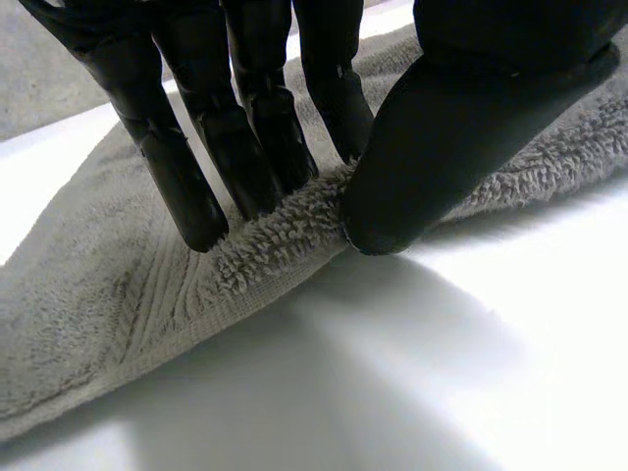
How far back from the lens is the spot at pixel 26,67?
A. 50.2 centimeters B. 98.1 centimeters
A
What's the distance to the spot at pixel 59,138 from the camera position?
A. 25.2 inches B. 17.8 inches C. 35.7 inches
B
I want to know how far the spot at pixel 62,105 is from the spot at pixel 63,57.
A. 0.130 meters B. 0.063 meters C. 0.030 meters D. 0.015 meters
B
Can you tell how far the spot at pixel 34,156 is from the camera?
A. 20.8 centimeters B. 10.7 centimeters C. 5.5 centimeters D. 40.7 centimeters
D
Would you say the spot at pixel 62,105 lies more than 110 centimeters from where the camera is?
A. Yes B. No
B
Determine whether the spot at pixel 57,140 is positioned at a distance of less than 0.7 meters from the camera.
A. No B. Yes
B
